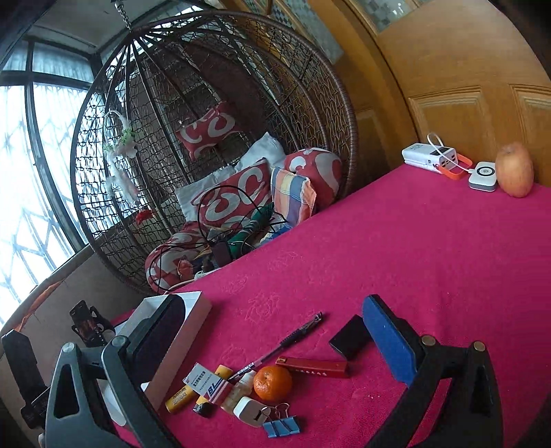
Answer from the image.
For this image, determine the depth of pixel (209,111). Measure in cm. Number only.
88.1

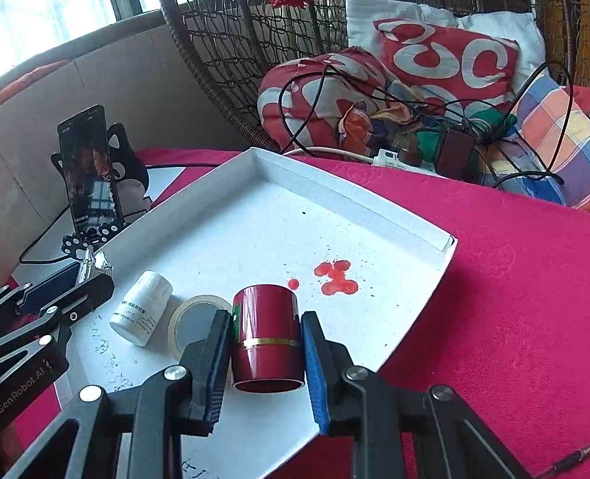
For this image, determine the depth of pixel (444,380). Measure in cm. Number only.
16.7

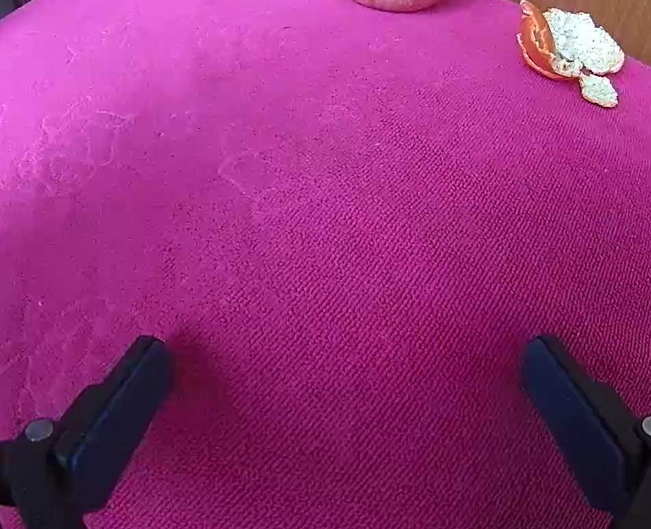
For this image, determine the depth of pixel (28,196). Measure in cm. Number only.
15.3

